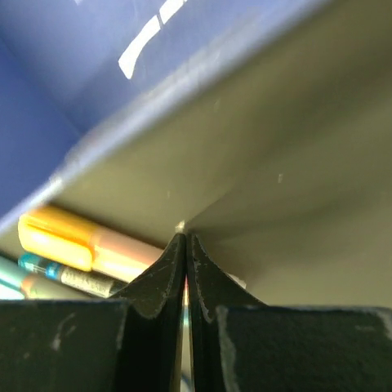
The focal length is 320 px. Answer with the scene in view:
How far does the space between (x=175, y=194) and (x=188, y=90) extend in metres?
0.05

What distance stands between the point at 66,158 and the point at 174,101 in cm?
4.5

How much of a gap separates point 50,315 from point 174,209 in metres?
0.11

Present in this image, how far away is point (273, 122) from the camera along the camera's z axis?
114 millimetres

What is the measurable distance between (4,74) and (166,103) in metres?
0.06

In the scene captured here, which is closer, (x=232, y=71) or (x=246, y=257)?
(x=232, y=71)

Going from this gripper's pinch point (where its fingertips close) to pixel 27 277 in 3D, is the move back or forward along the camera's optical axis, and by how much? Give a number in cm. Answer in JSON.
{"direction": "forward", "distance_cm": 3.9}

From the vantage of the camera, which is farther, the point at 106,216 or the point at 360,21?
the point at 106,216

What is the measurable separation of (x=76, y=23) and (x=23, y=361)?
11.9 cm

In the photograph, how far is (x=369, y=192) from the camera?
116mm

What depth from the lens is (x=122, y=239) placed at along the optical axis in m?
0.16

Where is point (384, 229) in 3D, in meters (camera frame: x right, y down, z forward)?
(0.072, 0.013, 0.121)

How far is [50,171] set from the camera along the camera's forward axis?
11.0 centimetres

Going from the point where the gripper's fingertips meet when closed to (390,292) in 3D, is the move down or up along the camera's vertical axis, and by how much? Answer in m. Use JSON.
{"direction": "down", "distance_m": 0.019}

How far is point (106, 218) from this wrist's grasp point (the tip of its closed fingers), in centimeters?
4.3

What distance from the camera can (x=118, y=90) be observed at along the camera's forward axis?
0.399ft

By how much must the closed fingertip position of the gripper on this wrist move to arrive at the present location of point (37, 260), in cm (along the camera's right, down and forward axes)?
(-8.8, 1.7, 3.7)

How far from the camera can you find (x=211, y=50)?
0.11 metres

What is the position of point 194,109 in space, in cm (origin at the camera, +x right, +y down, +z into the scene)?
(0.0, -3.2, 12.0)

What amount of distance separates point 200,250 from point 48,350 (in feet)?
0.29

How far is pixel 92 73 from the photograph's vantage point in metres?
0.12

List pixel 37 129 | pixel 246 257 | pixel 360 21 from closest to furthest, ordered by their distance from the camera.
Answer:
pixel 360 21 < pixel 37 129 < pixel 246 257

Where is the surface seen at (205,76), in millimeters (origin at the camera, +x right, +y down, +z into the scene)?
(3, -41, 110)

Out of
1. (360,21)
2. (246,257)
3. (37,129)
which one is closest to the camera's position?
(360,21)

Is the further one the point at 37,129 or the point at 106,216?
the point at 106,216

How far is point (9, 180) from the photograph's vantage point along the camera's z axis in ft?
0.32

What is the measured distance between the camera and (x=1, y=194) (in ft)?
0.31
